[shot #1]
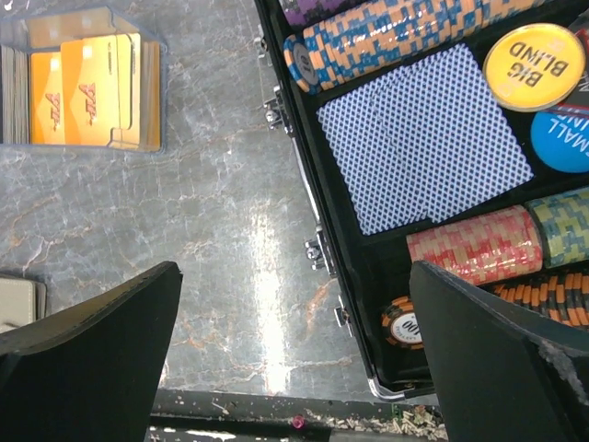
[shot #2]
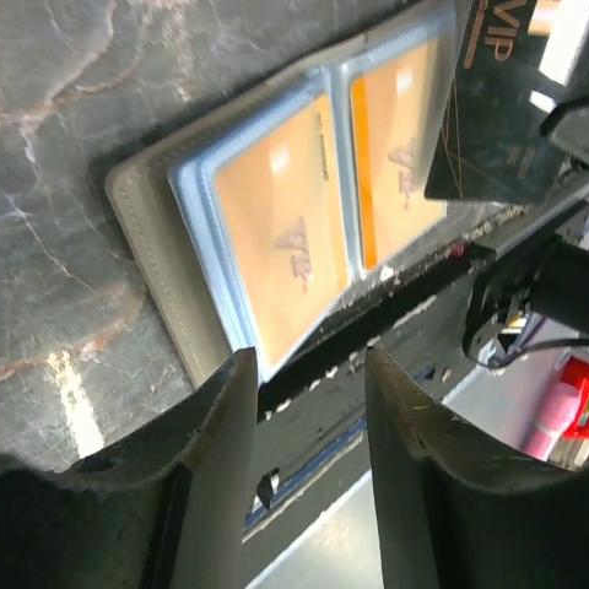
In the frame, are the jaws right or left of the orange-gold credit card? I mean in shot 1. right
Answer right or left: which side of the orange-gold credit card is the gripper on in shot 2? left
